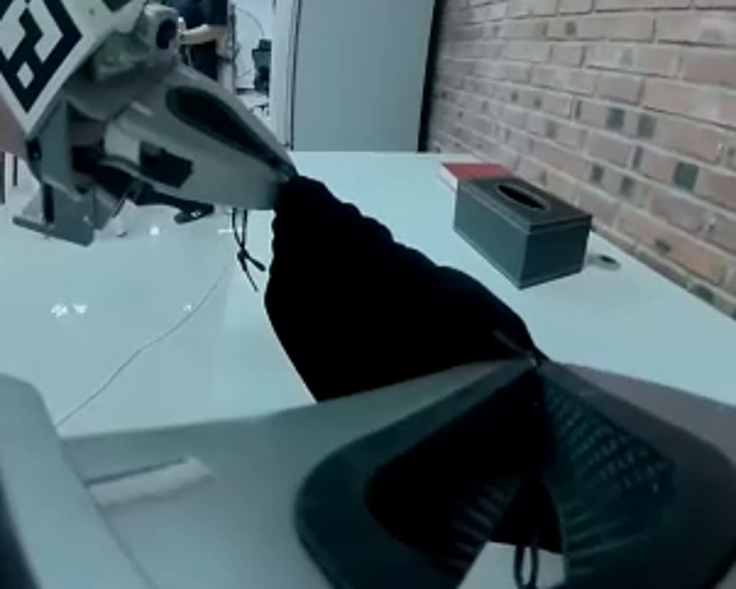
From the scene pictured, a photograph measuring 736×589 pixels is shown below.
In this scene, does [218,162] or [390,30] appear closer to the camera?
[218,162]

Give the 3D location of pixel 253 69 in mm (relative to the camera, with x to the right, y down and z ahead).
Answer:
(-1958, -3143, 5217)

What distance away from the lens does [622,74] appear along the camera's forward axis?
452mm

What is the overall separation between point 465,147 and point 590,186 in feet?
2.05

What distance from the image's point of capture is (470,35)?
985 millimetres

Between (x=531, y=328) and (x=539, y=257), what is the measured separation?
0.343 feet

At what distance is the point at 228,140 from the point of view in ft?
0.68

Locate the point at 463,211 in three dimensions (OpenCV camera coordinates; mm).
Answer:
(145, -129, 571)

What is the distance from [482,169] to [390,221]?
0.33 meters

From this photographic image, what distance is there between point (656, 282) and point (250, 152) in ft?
1.82

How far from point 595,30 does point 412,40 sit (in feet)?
2.83

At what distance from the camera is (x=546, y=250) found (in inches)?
17.58

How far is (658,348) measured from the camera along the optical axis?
1.131 feet

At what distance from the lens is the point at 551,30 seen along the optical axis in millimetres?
606

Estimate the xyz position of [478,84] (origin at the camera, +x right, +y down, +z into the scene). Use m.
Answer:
(0.298, -0.640, 0.986)

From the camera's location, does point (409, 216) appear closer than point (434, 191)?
Yes

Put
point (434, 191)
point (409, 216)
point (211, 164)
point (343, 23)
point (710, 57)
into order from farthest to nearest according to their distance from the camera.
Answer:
point (343, 23) → point (434, 191) → point (409, 216) → point (710, 57) → point (211, 164)

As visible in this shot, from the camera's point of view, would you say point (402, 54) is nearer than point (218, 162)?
No

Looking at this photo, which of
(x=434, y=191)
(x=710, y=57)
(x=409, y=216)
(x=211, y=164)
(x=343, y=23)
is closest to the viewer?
(x=211, y=164)

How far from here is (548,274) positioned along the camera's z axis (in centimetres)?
47.4

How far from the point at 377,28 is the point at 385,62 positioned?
12.8cm

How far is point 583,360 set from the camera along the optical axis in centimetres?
35.3

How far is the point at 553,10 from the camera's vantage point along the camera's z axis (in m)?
0.58
